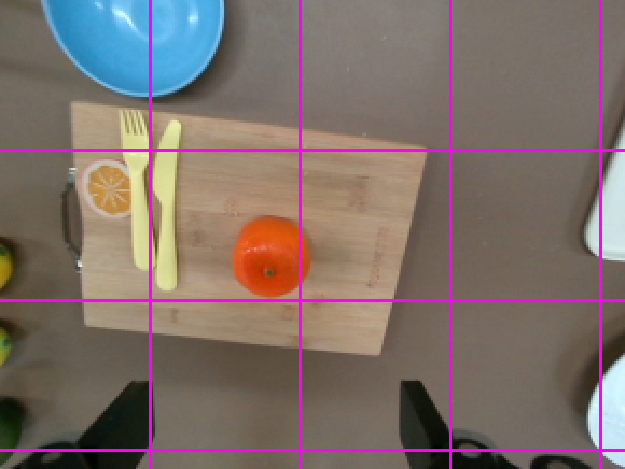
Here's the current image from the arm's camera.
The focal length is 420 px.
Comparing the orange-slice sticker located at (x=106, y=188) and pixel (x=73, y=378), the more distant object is pixel (x=73, y=378).
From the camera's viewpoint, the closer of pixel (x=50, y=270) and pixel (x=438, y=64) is pixel (x=438, y=64).
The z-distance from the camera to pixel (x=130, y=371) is 19.3 inches.
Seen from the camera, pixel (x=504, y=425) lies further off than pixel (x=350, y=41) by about 6.5 inches.
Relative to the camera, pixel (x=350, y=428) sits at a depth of 20.9 inches.
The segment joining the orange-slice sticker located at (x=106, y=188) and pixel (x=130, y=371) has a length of 8.9 inches.
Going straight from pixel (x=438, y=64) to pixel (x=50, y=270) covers 17.6 inches.
